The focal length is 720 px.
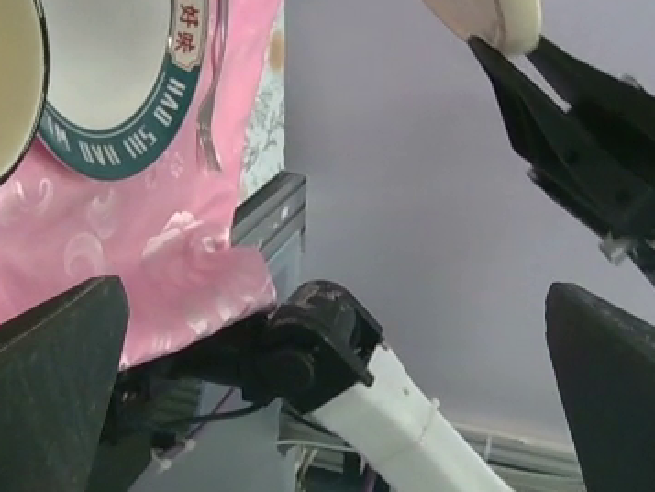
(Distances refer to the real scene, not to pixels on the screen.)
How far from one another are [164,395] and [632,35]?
0.509 metres

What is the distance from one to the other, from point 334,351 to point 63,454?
0.369 meters

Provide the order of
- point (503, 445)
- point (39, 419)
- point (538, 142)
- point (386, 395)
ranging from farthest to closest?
point (503, 445) → point (386, 395) → point (538, 142) → point (39, 419)

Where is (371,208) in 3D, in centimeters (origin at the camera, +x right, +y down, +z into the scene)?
(4.9, -4.2, 79.6)

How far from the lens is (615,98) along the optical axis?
0.343 meters

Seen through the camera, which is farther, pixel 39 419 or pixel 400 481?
pixel 400 481

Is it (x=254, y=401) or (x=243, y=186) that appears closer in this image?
(x=254, y=401)

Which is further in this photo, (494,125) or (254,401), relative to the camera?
(494,125)

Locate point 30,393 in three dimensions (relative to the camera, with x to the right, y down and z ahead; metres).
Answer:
(-0.044, 0.022, 0.107)

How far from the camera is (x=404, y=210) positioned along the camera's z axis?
0.784 m

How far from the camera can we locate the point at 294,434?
883 millimetres

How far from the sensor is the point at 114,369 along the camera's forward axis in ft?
0.487

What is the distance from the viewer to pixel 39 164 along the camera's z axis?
35.4cm

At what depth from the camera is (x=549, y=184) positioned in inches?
15.58

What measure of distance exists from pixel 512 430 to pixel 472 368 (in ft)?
0.299

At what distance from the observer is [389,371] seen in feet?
1.707

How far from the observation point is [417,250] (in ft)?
2.620

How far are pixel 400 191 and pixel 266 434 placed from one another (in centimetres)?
31.2

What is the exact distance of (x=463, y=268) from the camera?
78.9cm

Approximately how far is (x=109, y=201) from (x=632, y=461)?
0.380 metres

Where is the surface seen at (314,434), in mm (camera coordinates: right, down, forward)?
(-15, 229, 893)

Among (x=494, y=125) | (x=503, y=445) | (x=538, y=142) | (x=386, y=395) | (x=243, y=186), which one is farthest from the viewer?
(x=503, y=445)

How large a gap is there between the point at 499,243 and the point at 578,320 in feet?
2.130
